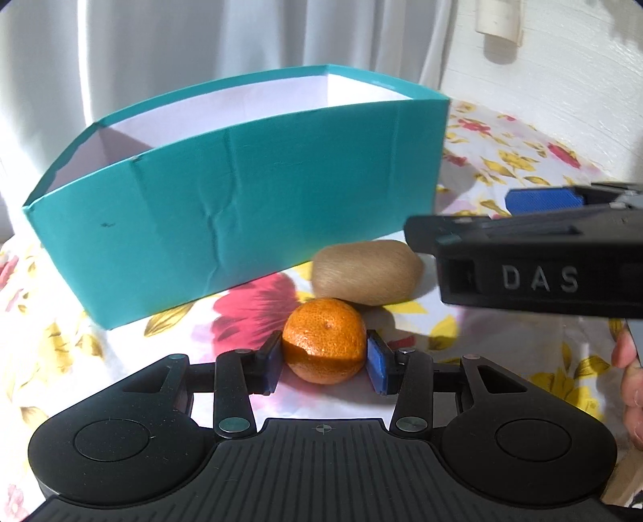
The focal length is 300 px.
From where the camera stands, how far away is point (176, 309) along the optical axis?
0.612ft

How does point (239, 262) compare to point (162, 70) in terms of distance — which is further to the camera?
point (162, 70)

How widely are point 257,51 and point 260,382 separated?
0.456 meters

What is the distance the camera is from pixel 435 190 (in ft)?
0.740

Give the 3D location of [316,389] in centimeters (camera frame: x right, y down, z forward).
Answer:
(-0.2, 6.5, 14.8)

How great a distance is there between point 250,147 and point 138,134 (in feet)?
0.730

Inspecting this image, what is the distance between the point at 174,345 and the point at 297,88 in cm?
30.2

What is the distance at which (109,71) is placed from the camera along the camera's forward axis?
0.247 m

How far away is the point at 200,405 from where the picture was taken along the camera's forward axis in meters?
0.134

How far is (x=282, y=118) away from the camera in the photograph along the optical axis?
138 millimetres

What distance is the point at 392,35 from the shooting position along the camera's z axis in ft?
1.467

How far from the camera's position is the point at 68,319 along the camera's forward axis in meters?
0.174

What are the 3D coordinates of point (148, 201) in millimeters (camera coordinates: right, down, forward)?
(-90, -33, 135)

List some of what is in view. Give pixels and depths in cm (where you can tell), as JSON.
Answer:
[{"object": "teal box", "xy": [225, 225], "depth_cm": 16.6}, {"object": "floral cloth", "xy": [60, 353]}, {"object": "textured white wall", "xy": [562, 92]}, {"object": "mandarin", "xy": [324, 345], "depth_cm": 12.3}]

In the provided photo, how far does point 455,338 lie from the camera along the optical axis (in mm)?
166

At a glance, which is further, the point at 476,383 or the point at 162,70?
the point at 162,70

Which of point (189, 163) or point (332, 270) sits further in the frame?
point (332, 270)

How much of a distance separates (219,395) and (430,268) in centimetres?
17.5
